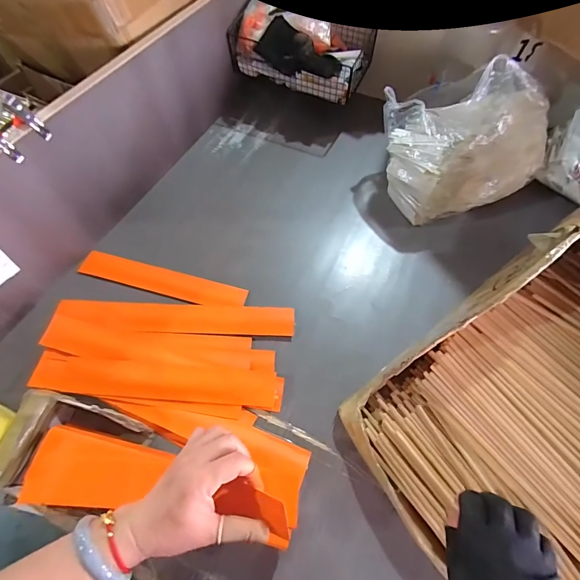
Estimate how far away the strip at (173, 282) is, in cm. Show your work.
Opposite edges: (83, 260), (244, 303)
Real size ≈ 25.8 cm
Size in pixels = √((244 - 83)² + (303 - 260)²) = 167 px
Focal length ≈ 330 px
Distance from the camera = focal length × real size / size in pixels = 330 × 25.8 / 167 = 51.0 cm
